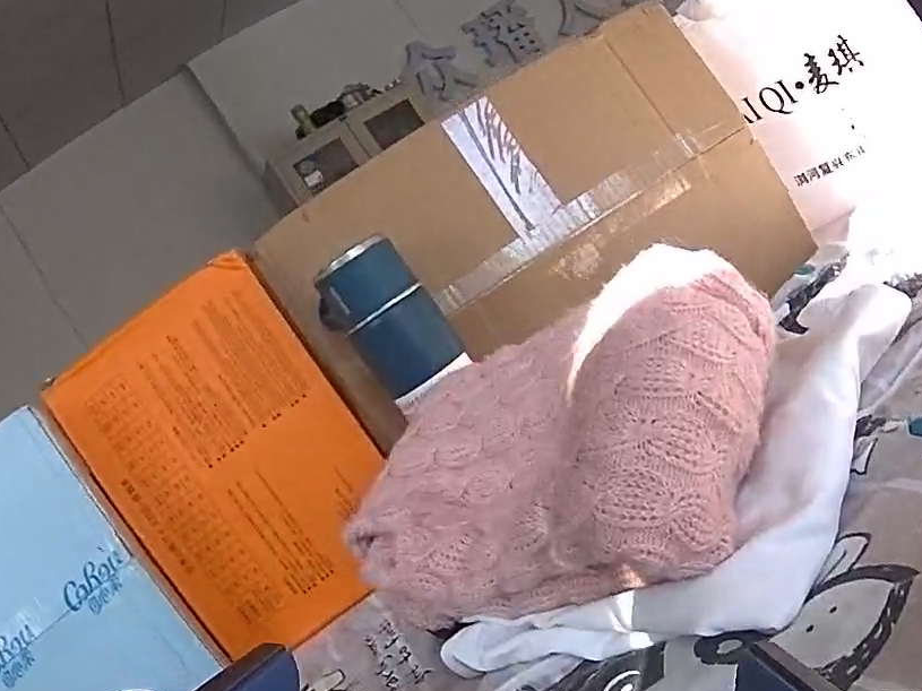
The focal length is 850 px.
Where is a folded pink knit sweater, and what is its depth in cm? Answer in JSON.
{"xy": [584, 449], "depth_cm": 30.4}
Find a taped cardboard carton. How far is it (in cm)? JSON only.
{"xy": [574, 163], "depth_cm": 65.3}
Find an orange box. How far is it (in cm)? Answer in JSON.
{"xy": [224, 449], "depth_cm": 62.3}
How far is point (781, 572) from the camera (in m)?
0.29
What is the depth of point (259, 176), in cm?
390.2
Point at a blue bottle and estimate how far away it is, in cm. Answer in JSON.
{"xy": [388, 317], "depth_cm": 57.2}
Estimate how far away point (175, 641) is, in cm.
56.8
